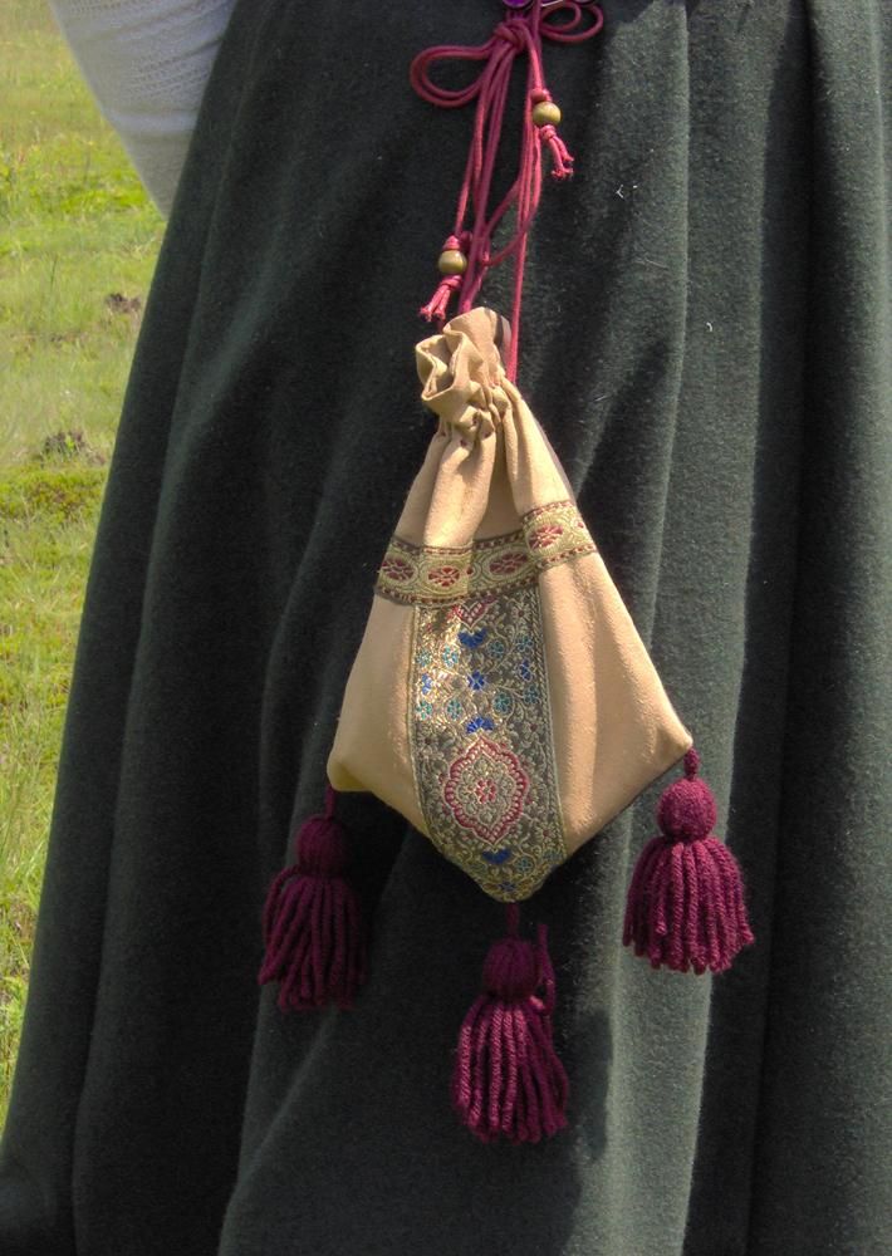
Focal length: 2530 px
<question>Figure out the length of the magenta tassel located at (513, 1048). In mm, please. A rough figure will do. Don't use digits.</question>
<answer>Eighty-seven millimetres.</answer>
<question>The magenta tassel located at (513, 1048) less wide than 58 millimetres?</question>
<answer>Yes.</answer>
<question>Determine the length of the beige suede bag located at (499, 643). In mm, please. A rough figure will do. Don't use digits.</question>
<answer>Two hundred eleven millimetres.</answer>
